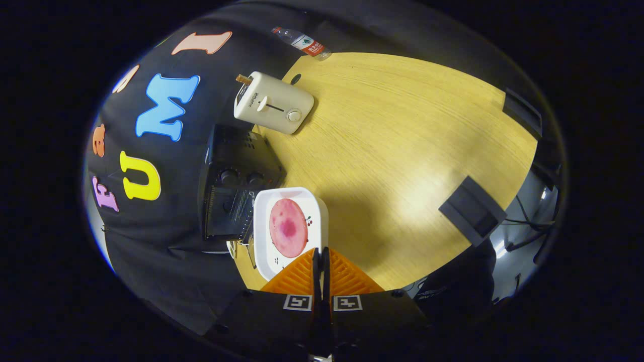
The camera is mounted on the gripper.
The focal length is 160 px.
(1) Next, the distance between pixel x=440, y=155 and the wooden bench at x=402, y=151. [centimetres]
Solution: Around 6.0 centimetres, point to point.
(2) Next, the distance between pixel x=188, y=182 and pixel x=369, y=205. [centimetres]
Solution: Around 84.9 centimetres, point to point.
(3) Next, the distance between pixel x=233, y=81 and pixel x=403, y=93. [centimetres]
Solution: Around 66.7 centimetres, point to point.
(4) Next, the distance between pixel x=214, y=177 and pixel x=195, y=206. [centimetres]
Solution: Around 67.9 centimetres, point to point.
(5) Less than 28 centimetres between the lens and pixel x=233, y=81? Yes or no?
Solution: no
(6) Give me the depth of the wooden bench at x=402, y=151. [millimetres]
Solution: Depth: 219 millimetres.
